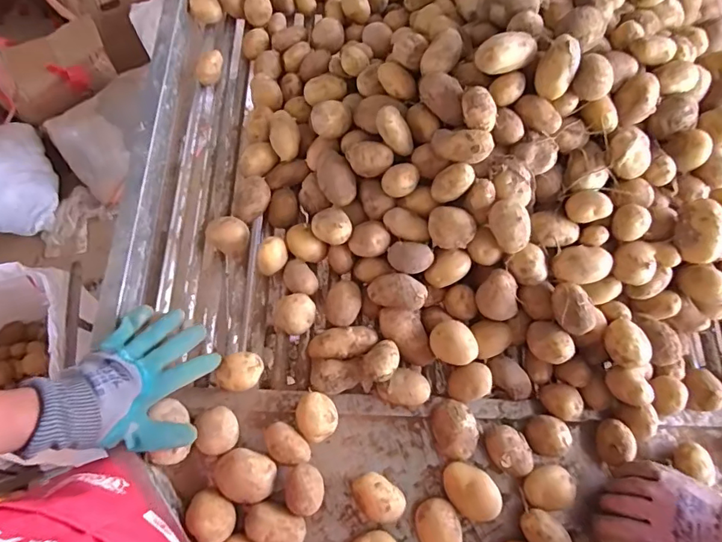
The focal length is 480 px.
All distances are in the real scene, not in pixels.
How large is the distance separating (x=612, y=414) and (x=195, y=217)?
574 mm

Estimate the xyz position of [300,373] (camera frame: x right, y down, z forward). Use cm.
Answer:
(-7.4, 12.6, 58.8)

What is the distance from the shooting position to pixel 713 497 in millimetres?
465

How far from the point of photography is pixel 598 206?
530 millimetres

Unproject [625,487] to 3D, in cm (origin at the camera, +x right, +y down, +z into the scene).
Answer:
(28.0, 22.9, 50.6)

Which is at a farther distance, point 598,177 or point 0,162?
point 0,162

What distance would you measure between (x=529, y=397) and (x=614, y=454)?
10.5 centimetres

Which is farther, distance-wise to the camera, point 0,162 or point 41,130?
point 41,130

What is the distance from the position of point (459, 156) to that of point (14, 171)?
1273 mm

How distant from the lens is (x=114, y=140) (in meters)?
1.288

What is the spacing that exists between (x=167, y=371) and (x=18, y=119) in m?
1.347

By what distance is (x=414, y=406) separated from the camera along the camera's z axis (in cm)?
56.8

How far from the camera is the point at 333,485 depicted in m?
0.539

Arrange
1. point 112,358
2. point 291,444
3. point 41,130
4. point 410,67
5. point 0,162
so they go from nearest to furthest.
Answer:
point 112,358 → point 291,444 → point 410,67 → point 0,162 → point 41,130

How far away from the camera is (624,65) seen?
1.835 ft

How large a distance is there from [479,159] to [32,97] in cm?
144.5

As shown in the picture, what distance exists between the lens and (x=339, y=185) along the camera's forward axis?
22.89 inches

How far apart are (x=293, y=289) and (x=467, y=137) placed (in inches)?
10.59

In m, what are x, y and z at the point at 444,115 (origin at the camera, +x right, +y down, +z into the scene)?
(0.097, -0.180, 0.557)

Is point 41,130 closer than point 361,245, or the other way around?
point 361,245

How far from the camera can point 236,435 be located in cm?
52.6

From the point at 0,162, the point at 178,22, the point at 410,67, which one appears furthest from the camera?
the point at 0,162

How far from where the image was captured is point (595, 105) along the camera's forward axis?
0.545 metres
